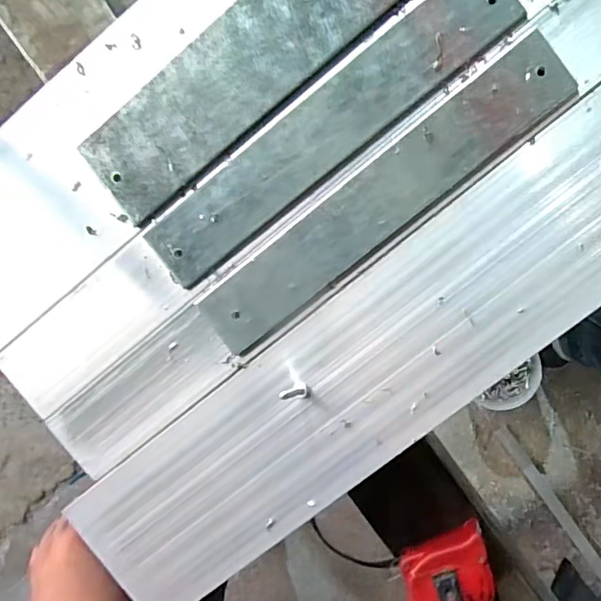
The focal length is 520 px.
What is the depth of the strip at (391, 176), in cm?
29.9
